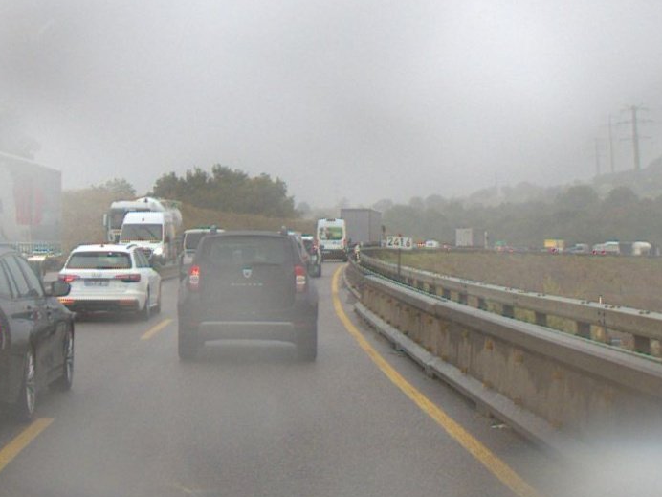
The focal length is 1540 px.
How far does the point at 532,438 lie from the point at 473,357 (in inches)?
146

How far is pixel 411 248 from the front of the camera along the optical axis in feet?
102

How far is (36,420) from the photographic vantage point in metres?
11.5

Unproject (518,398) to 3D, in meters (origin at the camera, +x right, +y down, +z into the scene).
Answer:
(1.44, 1.10, 12.04)

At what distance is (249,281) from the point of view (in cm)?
1906

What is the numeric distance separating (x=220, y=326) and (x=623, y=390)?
10094 millimetres

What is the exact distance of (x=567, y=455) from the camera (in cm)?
967

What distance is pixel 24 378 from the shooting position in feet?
36.0

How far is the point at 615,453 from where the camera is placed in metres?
9.03

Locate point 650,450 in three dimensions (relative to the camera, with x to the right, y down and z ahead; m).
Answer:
(1.75, 1.05, 8.61)

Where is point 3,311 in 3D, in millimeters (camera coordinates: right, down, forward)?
(-2344, 432, 10945)

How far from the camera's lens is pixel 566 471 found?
383 inches

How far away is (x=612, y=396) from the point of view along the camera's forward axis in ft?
30.0

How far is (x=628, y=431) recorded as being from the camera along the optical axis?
8626mm
